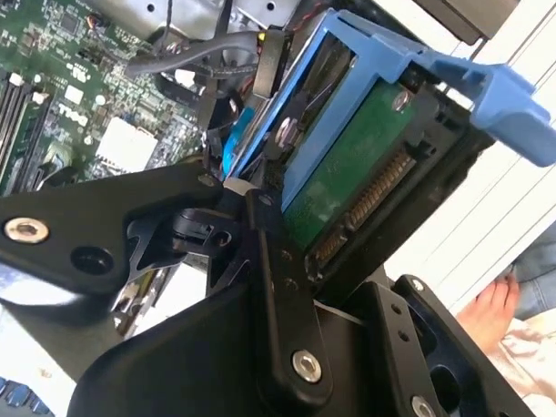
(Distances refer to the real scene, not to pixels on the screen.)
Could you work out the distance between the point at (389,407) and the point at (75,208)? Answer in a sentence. The point at (75,208) lies at a distance from the point at (389,407) of about 7.6 centimeters.
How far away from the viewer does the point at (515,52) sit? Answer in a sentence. The point at (515,52) lies at roughly 34.0 centimeters from the camera.
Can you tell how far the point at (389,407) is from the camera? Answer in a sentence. The z-distance from the camera to the point at (389,407) is 7.0 centimeters.
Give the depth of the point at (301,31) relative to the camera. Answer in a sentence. The point at (301,31) lies at roughly 23.0 centimeters from the camera.
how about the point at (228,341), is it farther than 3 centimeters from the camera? yes
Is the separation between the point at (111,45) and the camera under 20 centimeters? no
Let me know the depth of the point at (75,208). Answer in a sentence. The estimated depth of the point at (75,208) from the camera is 7.6 centimeters.
